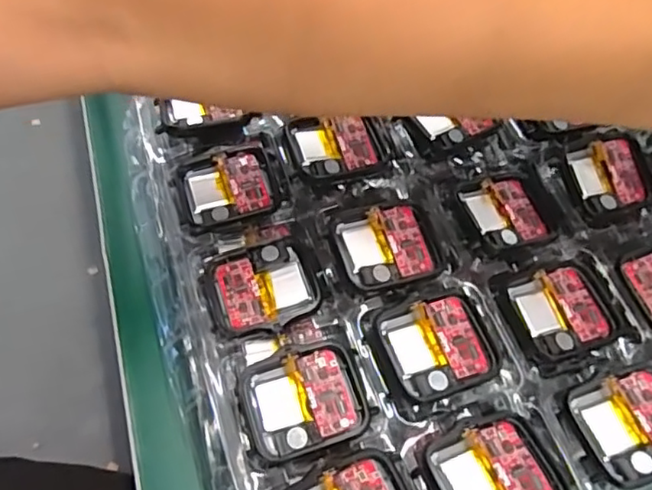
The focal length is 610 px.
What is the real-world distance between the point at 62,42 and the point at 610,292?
0.758 ft

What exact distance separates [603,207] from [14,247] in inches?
38.86

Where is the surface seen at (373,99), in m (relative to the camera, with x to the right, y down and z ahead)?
(0.016, -0.049, 0.205)

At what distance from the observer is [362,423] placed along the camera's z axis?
0.22 meters

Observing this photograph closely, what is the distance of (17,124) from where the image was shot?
3.492 feet

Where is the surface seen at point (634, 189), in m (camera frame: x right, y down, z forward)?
(0.140, -0.026, 0.287)

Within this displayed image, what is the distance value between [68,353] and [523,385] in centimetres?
88.1

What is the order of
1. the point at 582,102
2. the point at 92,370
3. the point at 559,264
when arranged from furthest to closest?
the point at 92,370, the point at 559,264, the point at 582,102

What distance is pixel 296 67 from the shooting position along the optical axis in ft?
0.62

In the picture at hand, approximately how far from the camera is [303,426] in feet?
0.73

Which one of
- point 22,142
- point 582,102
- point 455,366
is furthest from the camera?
point 22,142

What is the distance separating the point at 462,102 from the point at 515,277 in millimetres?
85

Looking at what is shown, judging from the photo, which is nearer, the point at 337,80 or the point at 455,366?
the point at 337,80

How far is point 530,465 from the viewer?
21.8cm

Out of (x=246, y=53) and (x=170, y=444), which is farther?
(x=170, y=444)

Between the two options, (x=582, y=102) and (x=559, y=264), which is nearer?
(x=582, y=102)

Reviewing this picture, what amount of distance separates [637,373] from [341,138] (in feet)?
0.50

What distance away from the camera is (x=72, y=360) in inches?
37.59

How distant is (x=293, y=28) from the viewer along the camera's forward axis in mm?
174

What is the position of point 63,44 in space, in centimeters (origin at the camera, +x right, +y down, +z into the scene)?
(-7.6, -5.8, 17.0)

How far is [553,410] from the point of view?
23.3 cm

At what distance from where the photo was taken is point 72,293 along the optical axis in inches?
39.50
